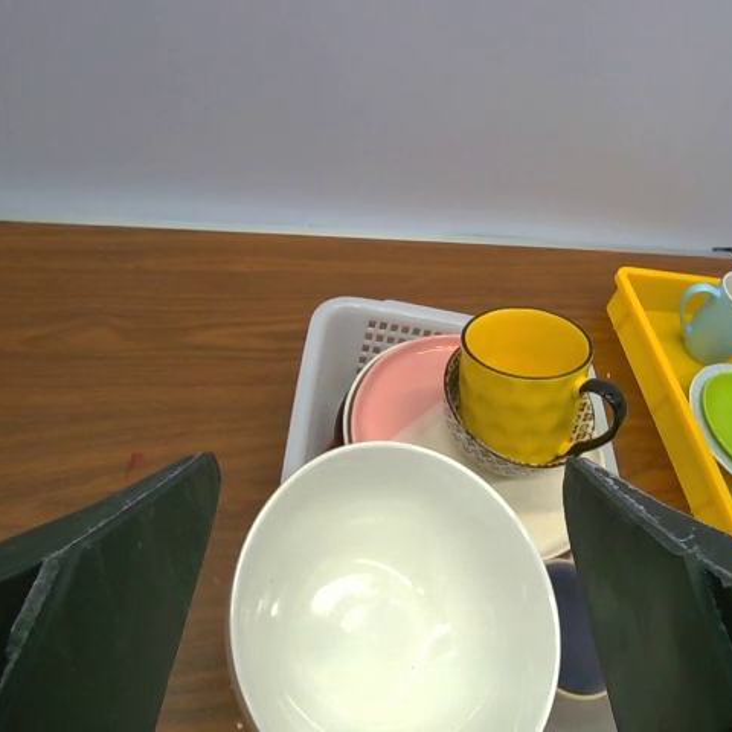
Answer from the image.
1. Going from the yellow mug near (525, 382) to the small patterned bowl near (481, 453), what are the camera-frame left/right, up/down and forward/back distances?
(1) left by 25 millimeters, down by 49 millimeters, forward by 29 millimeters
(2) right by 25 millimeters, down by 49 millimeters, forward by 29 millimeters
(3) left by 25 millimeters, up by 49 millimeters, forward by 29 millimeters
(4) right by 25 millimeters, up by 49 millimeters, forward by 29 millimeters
(1) left by 25 millimeters, down by 49 millimeters, forward by 29 millimeters
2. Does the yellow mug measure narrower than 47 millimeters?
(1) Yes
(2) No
(2) No
